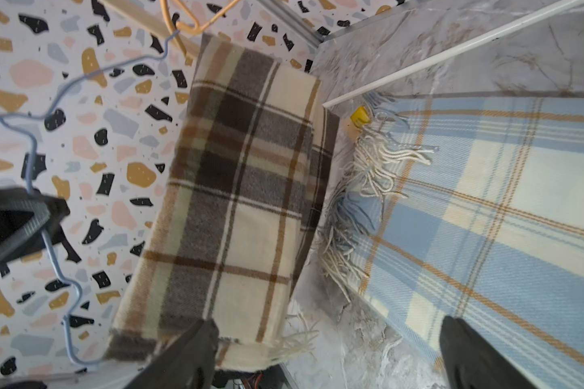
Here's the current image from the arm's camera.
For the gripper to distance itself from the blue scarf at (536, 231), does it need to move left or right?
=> Left
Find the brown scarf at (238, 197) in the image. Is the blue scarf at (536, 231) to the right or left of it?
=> Right
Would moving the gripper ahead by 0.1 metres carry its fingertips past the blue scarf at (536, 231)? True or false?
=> False
